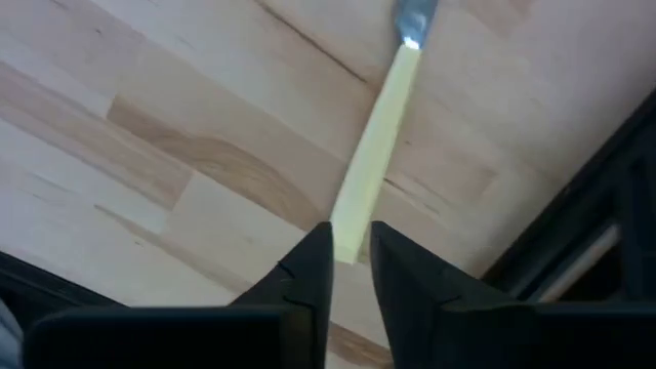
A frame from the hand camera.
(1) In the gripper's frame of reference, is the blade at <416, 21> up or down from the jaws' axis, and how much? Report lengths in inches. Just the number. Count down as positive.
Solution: -2.8
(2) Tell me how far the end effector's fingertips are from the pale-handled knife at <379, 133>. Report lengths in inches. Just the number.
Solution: 2.6
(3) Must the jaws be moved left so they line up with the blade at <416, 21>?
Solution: No
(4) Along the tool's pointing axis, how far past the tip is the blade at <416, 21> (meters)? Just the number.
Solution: 0.066
